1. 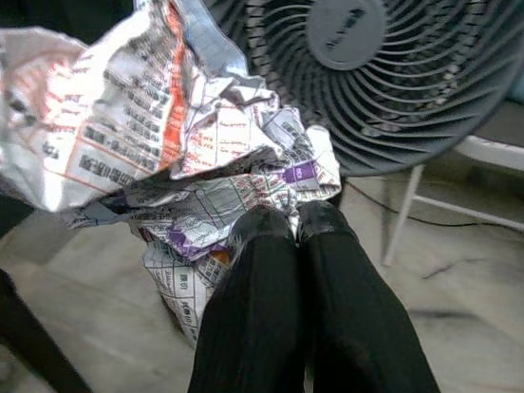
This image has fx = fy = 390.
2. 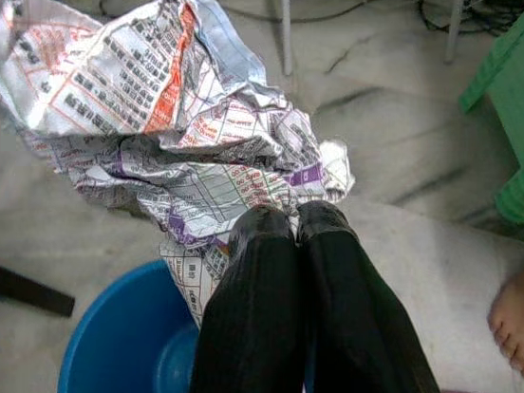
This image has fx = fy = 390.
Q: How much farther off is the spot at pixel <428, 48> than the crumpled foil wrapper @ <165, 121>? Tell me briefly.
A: Approximately 85.0 cm.
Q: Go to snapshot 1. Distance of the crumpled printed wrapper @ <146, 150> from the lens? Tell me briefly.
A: Roughly 8.4 cm.
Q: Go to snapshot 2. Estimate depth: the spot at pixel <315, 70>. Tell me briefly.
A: Around 95.2 cm.
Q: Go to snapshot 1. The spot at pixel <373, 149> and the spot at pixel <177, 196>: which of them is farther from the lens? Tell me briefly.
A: The spot at pixel <373, 149>, I'd say.
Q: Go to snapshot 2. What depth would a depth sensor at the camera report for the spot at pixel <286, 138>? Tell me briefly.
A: Depth: 12.0 cm.
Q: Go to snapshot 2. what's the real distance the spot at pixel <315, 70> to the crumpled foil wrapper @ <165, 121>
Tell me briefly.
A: About 91.4 cm, straight-line.
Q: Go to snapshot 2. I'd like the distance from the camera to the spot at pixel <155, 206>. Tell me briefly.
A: Close to 10.9 cm.
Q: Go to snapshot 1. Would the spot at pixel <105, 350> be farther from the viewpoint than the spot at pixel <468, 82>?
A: Yes
